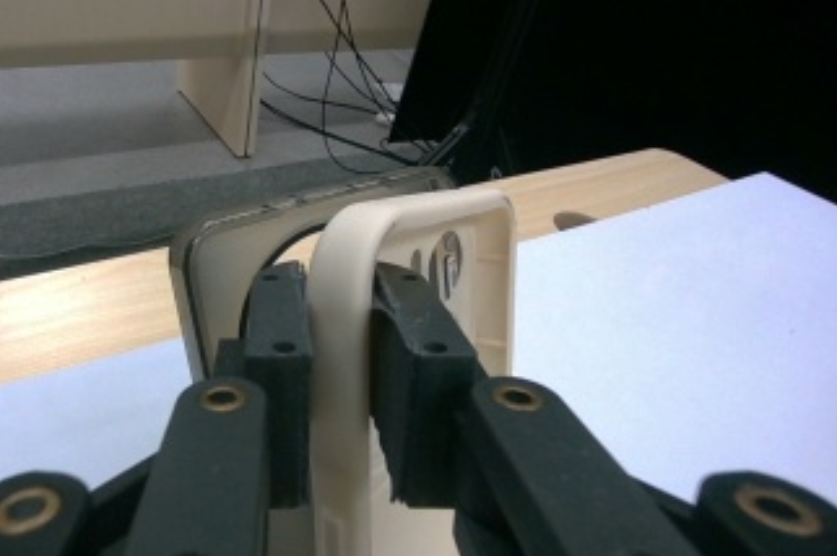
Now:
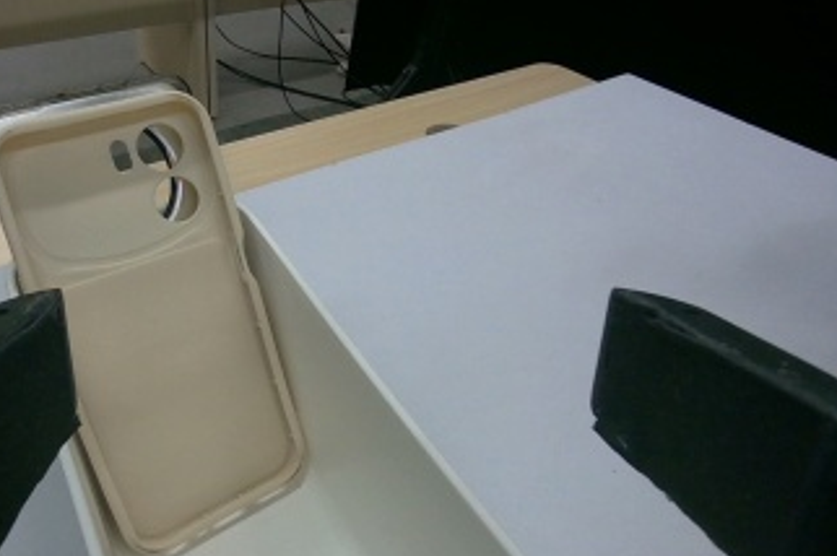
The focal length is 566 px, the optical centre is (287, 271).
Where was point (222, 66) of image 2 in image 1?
[262, 104]
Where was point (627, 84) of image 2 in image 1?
[766, 185]
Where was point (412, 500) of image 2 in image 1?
out of view
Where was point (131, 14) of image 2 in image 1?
[181, 44]
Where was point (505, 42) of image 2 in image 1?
[565, 113]
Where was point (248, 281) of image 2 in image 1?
hidden
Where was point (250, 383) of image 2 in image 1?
out of view
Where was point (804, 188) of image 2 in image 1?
out of view
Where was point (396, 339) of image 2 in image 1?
hidden
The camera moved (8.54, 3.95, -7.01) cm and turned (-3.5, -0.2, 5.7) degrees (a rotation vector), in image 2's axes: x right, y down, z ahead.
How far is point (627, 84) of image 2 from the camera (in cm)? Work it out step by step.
Same point in image 1: (766, 185)
Lens distortion: small
With the camera's turn undone = (766, 185) rotated by (3.5, 0.2, -5.7) degrees = (763, 101)
Parallax in x = 763 - 627 = 136 px
Pixels from centre = 763 - 287 = 476 px
Depth = (focal length × move right - pixels from centre × move ahead) / parallax = (566 × 8.54 - 476 × (-7.01)) / 136 = (4833.64 - (-3336.76)) / 136 = 8170.4 / 136 = 60.1 cm
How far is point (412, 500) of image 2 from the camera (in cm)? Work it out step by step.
Same point in image 1: out of view, so can't triangulate
Depth by eye ≈ 17.7 cm
